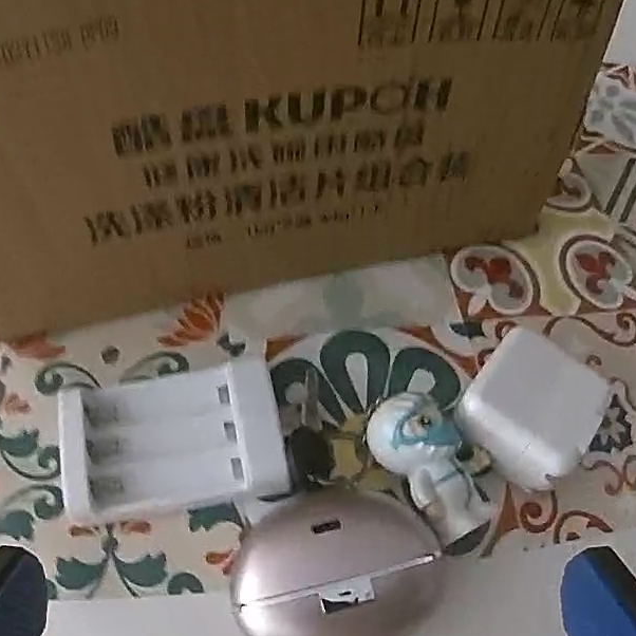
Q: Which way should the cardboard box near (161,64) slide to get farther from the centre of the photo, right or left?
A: left
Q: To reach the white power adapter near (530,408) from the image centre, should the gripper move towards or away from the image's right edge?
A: towards
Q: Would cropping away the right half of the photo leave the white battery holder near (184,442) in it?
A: yes
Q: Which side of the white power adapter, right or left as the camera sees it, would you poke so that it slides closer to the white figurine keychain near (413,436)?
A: right
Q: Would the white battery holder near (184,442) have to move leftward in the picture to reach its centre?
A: no
